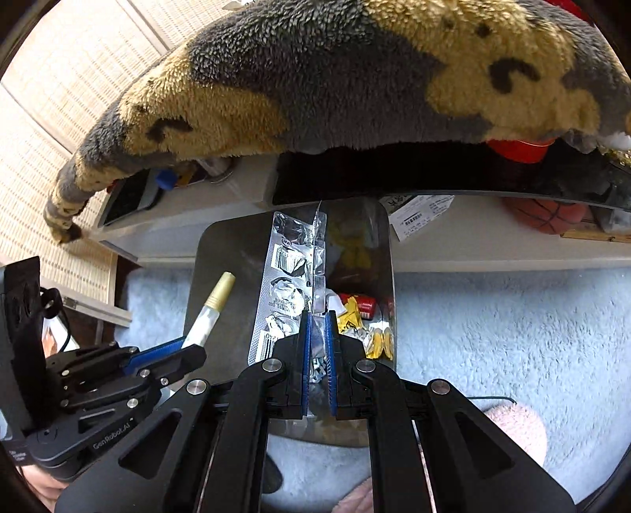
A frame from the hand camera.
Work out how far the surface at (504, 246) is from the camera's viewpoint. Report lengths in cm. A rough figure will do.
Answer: 30 centimetres, roughly.
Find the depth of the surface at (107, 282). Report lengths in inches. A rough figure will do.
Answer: Somewhere near 21 inches.
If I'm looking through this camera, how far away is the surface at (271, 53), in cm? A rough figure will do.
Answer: I'd say 7 centimetres.
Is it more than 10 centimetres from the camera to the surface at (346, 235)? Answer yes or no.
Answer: yes
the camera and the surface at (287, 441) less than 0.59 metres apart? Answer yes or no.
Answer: yes
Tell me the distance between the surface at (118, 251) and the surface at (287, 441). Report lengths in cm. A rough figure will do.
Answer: It's about 65 centimetres.
